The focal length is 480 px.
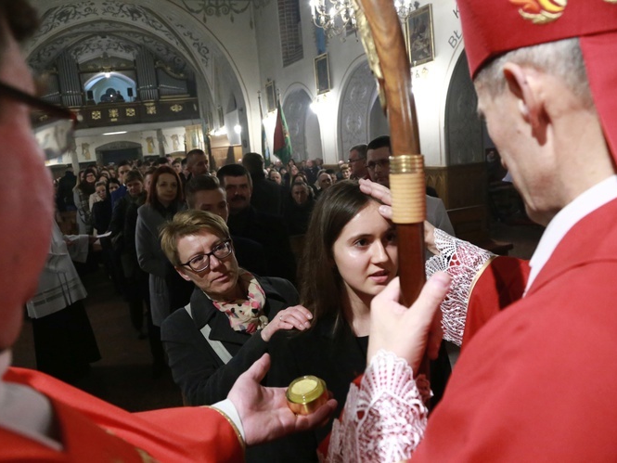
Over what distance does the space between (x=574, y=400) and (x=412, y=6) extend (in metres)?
7.40

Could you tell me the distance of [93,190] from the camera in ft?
23.1

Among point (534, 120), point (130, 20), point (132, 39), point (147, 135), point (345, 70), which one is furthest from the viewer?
point (147, 135)

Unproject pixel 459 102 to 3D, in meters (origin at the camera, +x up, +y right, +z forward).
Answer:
(2.08, 2.43, 7.79)

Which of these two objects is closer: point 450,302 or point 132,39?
point 450,302

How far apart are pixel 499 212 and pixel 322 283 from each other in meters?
8.04

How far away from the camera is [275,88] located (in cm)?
1354

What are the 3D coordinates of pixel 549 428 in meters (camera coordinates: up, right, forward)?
(-0.25, 0.31, 0.63)

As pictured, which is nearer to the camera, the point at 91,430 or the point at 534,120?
the point at 91,430

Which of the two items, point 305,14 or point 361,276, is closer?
point 361,276

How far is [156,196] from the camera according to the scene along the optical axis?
11.4 feet

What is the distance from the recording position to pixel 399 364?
2.79ft

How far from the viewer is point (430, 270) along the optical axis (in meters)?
1.55

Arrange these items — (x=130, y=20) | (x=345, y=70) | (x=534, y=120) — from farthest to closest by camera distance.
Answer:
(x=130, y=20) > (x=345, y=70) > (x=534, y=120)

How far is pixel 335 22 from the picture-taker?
32.8 feet

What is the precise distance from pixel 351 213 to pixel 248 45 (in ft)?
47.0

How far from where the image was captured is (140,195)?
4362 mm

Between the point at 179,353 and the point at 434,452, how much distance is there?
1374 mm

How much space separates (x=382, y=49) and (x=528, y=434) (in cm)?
64

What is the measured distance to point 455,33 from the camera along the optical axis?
697 centimetres

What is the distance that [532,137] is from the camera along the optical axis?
780 millimetres

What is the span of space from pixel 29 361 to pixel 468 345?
4554 mm

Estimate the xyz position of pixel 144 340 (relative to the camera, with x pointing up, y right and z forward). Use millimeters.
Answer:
(-1074, -1625, 4680)
